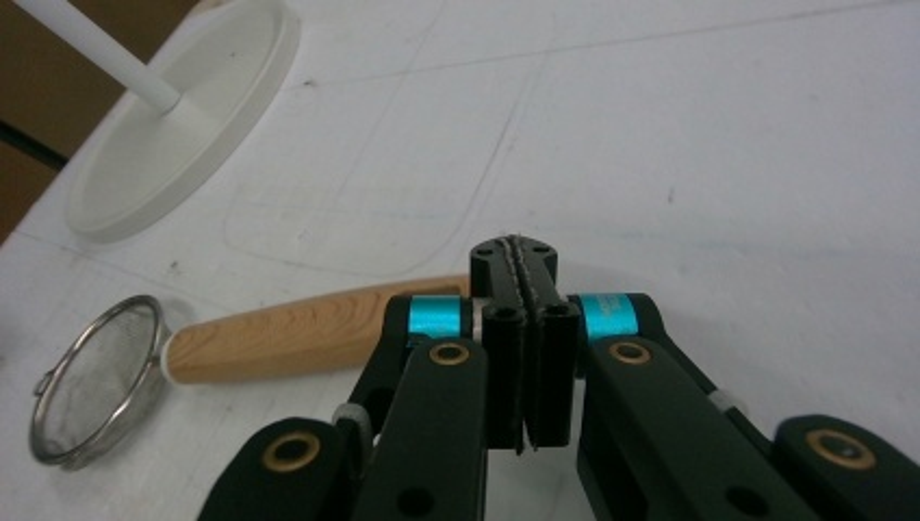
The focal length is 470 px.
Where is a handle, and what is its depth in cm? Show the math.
Position in the image: (283, 331)
Edge pixels: (312, 297), (327, 371)
Size in the image = sqrt((327 - 312)^2 + (371 - 297)^2) = 76 px
Physical size: about 2.3 cm
Depth = focal length * physical size / size in the image = 470 * 2.3 / 76 = 14.2 cm
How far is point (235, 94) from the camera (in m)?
0.276
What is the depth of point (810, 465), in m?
0.049
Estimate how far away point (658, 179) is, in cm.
12.2
